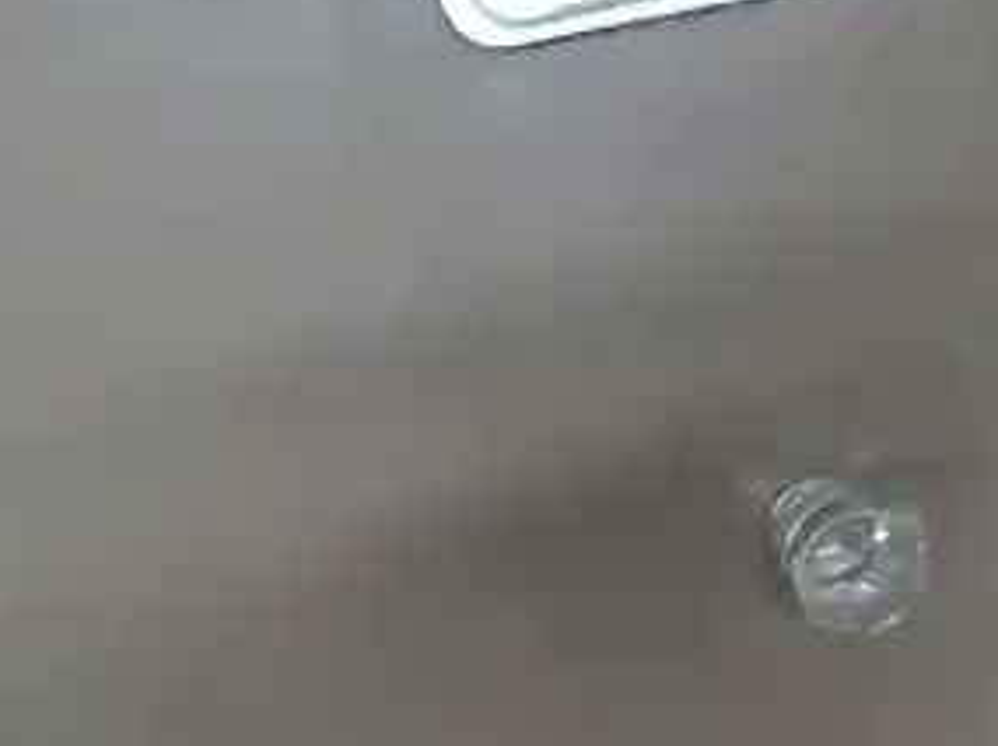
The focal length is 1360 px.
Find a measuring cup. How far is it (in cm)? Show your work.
Position in the image: (845, 555)
Edges: (775, 556), (929, 556)
Size in pixels = 929 - 775 = 154 px
Physical size ~ 6.6 cm
Depth = focal length * physical size / size in pixels = 1360 * 6.6 / 154 = 58.3 cm
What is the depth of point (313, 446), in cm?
53.4
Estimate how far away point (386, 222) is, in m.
0.515
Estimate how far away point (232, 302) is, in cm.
51.7
